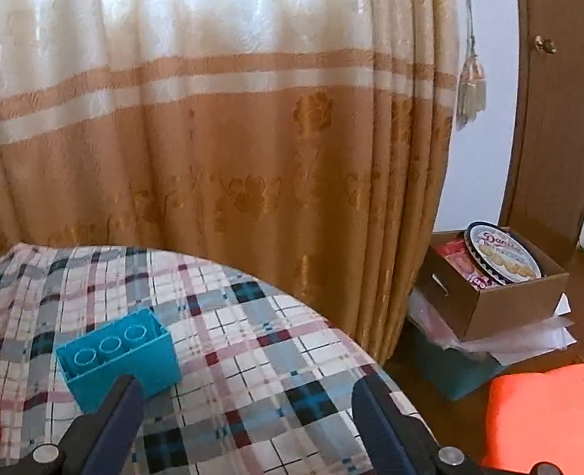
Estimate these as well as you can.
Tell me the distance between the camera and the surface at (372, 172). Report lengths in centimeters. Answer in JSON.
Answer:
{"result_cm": 63.7}
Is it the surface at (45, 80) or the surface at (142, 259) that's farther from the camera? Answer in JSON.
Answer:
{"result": "surface at (45, 80)"}
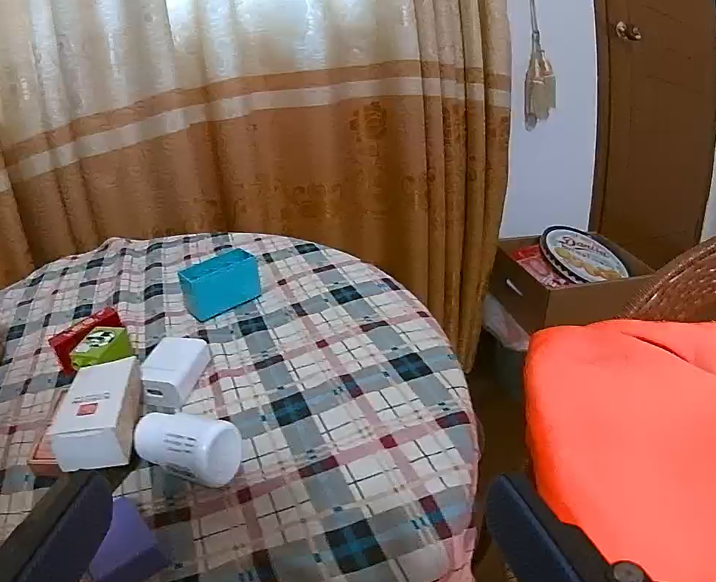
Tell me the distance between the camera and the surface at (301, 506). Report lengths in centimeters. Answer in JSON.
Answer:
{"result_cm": 19.8}
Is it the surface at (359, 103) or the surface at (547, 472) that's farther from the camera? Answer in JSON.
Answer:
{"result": "surface at (359, 103)"}
